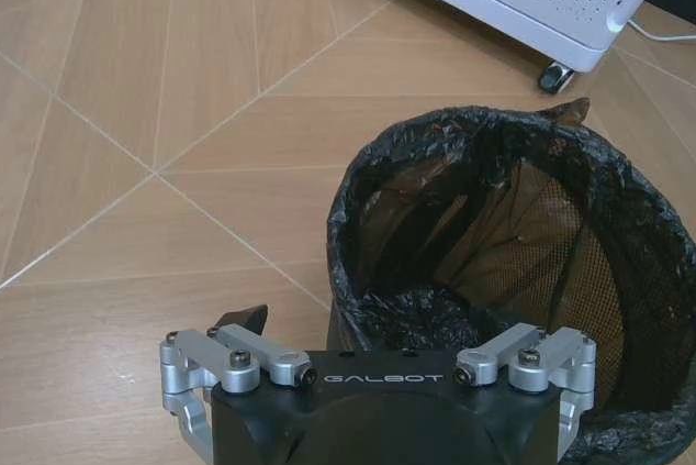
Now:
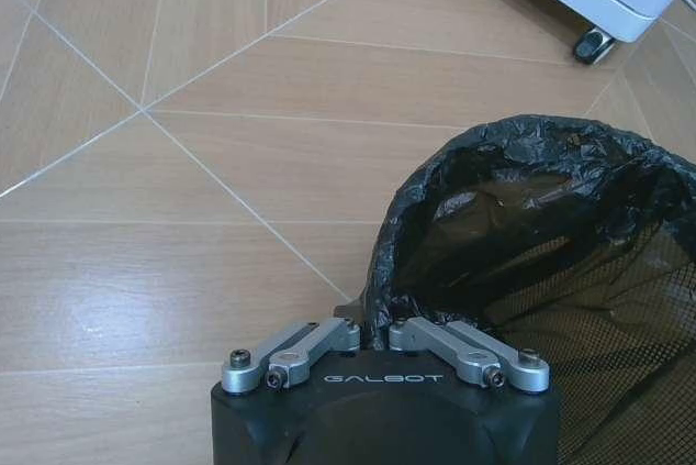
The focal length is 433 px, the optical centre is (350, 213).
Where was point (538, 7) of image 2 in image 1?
[502, 46]
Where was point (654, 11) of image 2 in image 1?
[603, 44]
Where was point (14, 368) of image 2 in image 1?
[58, 417]
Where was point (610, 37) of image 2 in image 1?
[569, 69]
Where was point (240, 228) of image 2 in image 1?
[251, 271]
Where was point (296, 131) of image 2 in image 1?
[294, 179]
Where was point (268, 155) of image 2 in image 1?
[270, 203]
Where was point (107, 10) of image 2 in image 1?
[117, 88]
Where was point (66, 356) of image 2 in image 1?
[103, 402]
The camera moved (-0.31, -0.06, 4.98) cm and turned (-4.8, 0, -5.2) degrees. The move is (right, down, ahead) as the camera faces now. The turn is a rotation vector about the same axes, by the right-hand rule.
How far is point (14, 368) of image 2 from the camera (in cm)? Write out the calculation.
In image 1: (58, 417)
Lens distortion: small
With the camera's turn undone = (58, 417) rotated by (4.8, 0, 5.2) degrees = (52, 348)
Parallax in x = 52 - 14 = 38 px
Pixels from centre = 52 - 350 = -298 px
Depth = (focal length * move right - pixels from centre * move ahead) / parallax = (433 * (-0.31) - (-298) * 4.98) / 38 = (-134.23 - (-1484.04)) / 38 = 1349.81 / 38 = 35.5 cm
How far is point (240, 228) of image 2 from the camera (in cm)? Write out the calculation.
In image 1: (251, 271)
Lens distortion: small
With the camera's turn undone = (251, 271) rotated by (4.8, 0, 5.2) degrees = (248, 225)
Parallax in x = 248 - 240 = 8 px, too small to triangulate
Depth by eye: about 45.2 cm
